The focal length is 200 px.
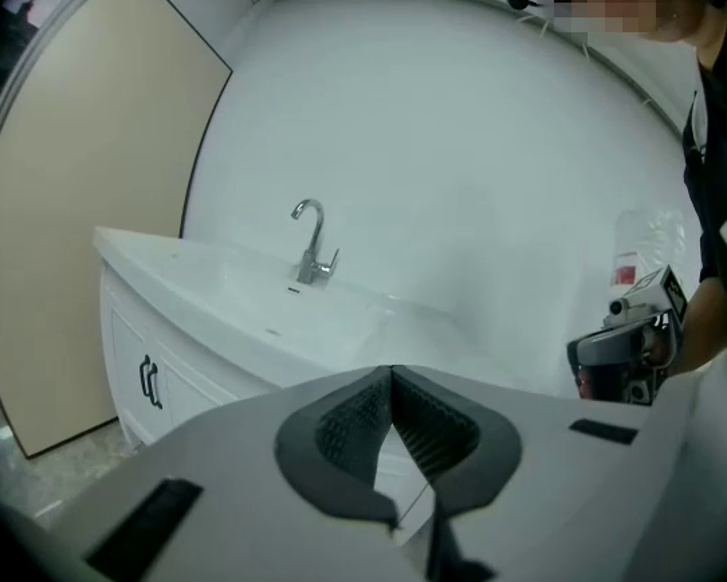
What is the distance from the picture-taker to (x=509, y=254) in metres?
0.599

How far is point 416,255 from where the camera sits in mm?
657

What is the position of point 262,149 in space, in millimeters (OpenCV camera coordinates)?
(-453, -591, 708)

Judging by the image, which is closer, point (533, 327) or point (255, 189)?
point (533, 327)

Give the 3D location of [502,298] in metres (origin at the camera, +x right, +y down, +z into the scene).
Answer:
(0.490, 0.036, 0.620)

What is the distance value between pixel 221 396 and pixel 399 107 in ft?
3.313

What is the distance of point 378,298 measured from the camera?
0.665 metres

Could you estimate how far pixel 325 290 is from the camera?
65.0 centimetres

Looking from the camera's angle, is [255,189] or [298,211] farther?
[255,189]

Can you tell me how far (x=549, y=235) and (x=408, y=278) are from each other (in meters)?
0.582

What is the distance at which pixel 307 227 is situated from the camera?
0.707 meters

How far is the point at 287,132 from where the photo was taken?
0.681m

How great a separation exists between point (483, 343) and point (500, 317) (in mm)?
117

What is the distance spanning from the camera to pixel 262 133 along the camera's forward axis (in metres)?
0.701

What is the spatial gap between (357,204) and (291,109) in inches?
22.53

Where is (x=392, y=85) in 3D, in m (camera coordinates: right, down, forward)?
(0.095, -0.855, 0.587)

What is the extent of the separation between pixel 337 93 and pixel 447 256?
83.3 centimetres

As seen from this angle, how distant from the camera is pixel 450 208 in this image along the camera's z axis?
0.618 m

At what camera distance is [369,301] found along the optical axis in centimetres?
64.1

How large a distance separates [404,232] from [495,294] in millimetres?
394

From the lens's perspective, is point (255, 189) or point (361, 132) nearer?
point (361, 132)
